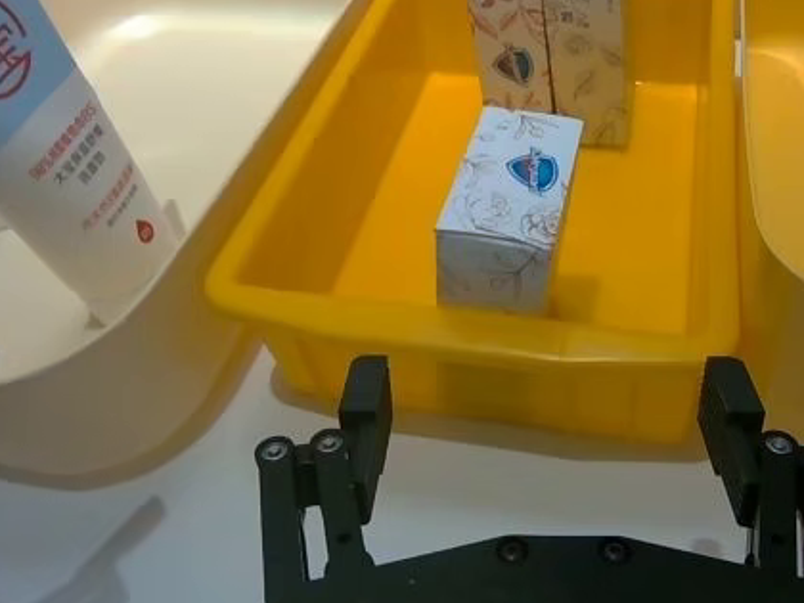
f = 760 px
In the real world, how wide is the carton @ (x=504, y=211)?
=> 3.6 cm
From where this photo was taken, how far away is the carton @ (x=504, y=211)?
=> 22.4 cm
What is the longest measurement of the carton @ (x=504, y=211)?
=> 6.7 cm
